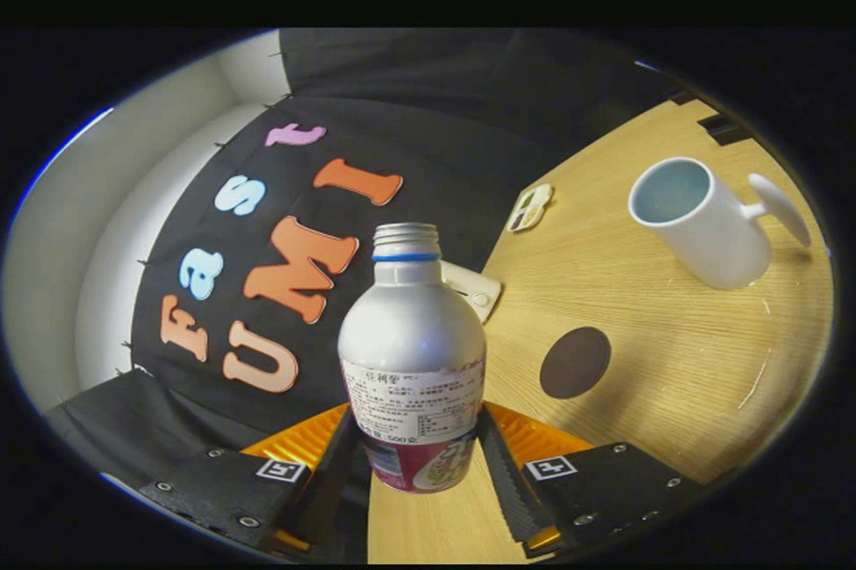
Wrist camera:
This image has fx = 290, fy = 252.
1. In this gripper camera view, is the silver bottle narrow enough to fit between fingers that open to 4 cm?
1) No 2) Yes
1) No
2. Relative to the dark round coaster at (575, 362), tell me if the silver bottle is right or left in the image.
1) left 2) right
1) left
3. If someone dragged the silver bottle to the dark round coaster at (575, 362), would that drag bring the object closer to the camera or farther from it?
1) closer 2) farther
2) farther
